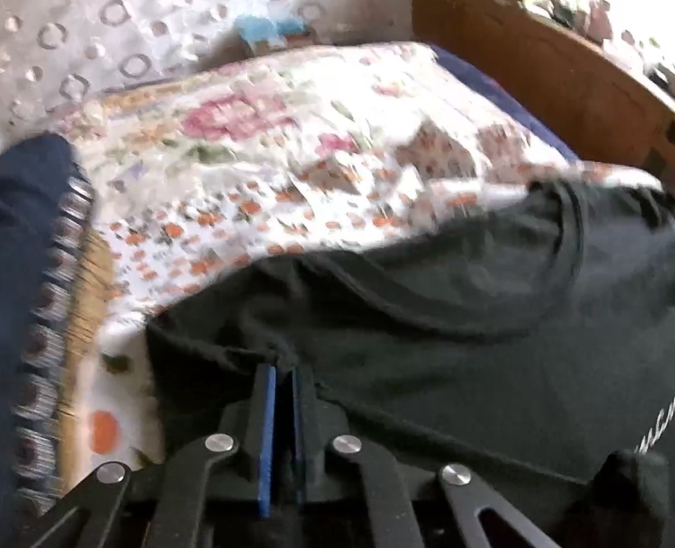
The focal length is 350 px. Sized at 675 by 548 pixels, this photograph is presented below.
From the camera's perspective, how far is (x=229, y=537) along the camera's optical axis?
88 millimetres

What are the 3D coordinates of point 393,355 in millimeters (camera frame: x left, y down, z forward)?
(-24, 33, 143)

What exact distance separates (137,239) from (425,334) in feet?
1.709

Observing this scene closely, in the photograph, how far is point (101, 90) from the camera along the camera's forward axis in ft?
4.044

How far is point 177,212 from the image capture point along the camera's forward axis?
1.816 feet

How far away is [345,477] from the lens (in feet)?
0.219

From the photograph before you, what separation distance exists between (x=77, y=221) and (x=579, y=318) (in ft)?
0.856

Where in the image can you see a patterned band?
[57,318]

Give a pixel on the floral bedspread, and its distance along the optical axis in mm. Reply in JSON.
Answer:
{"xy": [271, 147], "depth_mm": 664}

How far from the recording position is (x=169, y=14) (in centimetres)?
113.4

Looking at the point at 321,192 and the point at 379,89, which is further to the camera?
the point at 379,89

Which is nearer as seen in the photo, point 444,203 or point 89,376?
point 89,376

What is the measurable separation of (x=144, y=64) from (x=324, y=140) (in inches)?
49.38

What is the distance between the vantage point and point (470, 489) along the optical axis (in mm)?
60

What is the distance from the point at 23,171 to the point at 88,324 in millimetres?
77

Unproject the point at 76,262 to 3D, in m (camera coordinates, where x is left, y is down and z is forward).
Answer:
(0.116, -0.006, 0.126)

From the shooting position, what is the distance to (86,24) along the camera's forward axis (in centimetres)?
96.0

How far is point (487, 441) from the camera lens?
0.119m

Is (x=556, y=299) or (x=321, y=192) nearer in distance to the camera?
(x=556, y=299)
